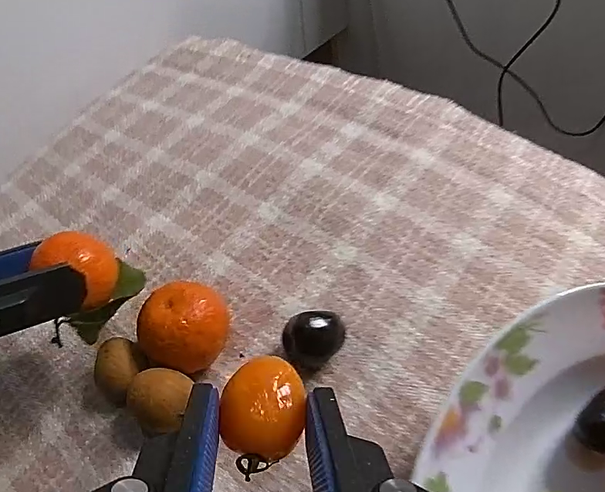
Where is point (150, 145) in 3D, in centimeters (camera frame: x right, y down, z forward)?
(-10.1, -6.9, 30.3)

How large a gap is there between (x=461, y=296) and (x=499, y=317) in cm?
2.0

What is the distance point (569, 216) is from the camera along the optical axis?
0.738 ft

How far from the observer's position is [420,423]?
0.173 m

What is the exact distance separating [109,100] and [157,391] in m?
0.272

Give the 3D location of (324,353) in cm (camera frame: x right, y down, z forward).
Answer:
(0.9, 4.1, 18.2)

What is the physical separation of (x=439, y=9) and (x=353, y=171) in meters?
0.369

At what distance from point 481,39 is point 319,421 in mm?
520

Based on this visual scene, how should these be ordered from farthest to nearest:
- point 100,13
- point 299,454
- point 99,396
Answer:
point 100,13 → point 99,396 → point 299,454

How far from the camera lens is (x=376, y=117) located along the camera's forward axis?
28.7 centimetres

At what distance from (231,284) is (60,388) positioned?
9.8 centimetres

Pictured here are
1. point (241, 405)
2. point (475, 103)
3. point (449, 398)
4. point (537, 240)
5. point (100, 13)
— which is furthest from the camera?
point (475, 103)

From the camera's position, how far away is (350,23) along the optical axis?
0.618 meters

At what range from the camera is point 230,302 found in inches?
8.67

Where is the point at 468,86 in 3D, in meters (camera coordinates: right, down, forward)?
(0.211, -0.201, 0.552)

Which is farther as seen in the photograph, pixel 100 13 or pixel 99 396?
pixel 100 13

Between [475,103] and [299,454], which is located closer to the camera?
[299,454]

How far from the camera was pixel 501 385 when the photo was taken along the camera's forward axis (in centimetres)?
15.1

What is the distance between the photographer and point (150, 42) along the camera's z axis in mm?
399

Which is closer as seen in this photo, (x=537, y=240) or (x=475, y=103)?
(x=537, y=240)

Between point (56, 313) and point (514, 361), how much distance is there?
0.163 meters

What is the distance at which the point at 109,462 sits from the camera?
0.568 ft

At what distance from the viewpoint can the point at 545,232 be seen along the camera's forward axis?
22.1 centimetres
